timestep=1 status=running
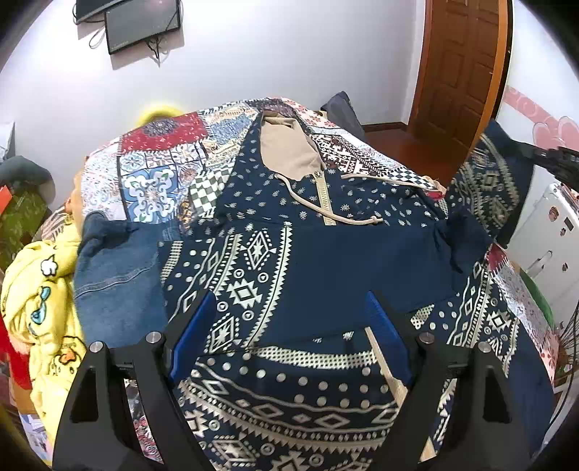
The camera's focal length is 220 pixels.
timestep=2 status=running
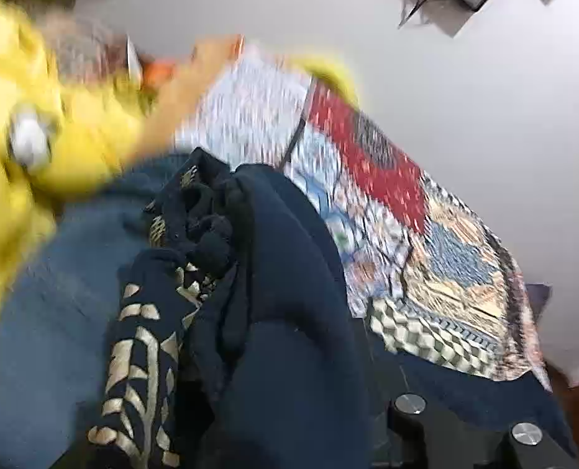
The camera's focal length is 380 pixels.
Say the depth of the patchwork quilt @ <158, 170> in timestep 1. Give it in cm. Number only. 39.9
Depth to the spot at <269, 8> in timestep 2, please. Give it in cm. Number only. 104.0
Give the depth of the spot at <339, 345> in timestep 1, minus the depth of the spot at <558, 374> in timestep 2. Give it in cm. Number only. -151.4
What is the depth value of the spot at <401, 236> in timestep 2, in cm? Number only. 46.6
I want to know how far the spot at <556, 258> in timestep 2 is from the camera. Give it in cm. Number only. 131.3
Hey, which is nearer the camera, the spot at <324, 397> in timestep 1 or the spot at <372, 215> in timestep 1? spot at <324, 397> in timestep 1
